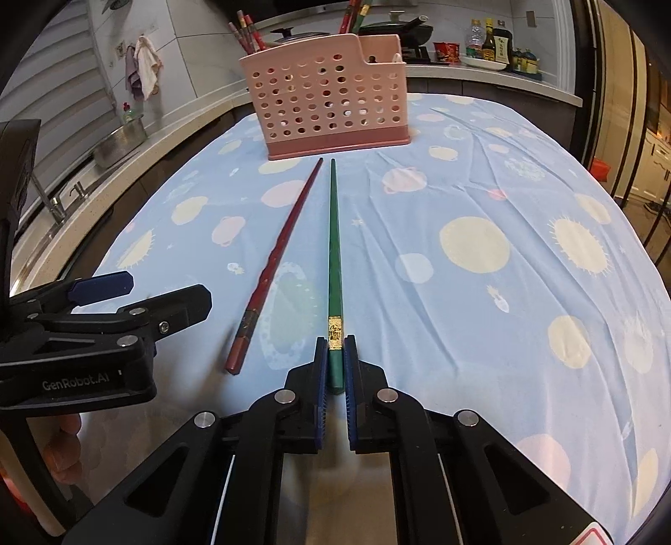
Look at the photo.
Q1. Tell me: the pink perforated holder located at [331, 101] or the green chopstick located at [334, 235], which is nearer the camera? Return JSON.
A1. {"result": "green chopstick"}

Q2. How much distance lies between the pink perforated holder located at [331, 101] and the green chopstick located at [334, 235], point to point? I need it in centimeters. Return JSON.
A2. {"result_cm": 18.0}

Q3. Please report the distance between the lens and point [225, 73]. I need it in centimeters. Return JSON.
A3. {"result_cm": 81.9}

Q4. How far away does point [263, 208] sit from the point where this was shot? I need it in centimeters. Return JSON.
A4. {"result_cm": 22.6}

